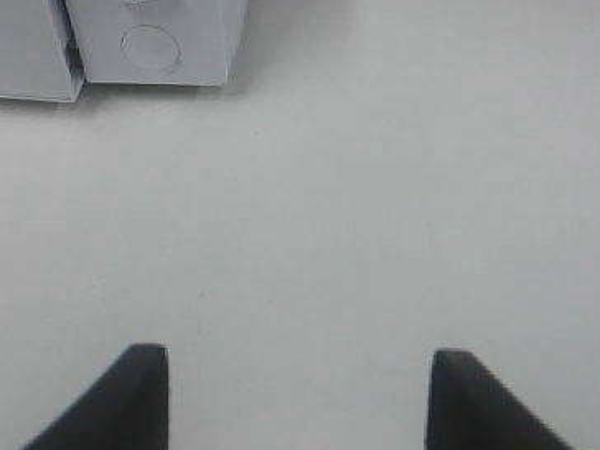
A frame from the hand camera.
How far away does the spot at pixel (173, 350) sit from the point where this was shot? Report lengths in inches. Maybe 16.6 in.
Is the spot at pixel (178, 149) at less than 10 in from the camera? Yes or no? No
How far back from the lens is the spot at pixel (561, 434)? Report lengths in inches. Estimated at 15.2 in.
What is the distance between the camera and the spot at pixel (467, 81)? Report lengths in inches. 21.6 in or so.
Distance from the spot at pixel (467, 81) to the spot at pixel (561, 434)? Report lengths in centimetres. I get 25.1 cm.
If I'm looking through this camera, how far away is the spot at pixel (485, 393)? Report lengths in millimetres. It's about 103 mm away.
